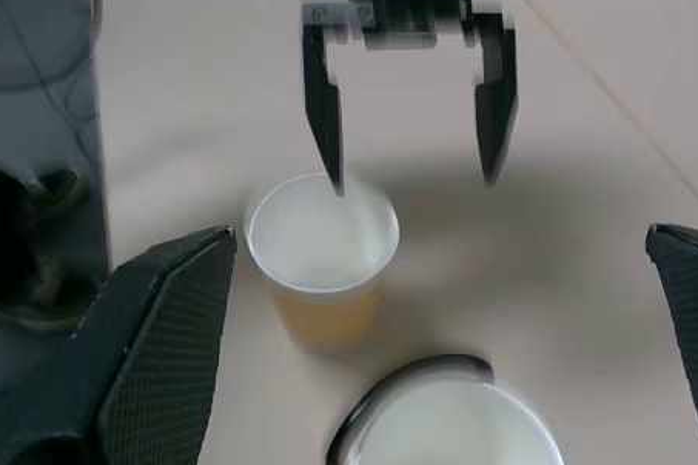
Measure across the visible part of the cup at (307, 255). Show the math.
Real span ≈ 7.0 cm
Edge pixels: (247, 236), (380, 279)
Span in pixels = √((380 − 247)² + (279 − 236)²) = 140 px
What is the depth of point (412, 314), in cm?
36.2
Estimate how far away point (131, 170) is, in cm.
42.6
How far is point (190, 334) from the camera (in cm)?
8.0
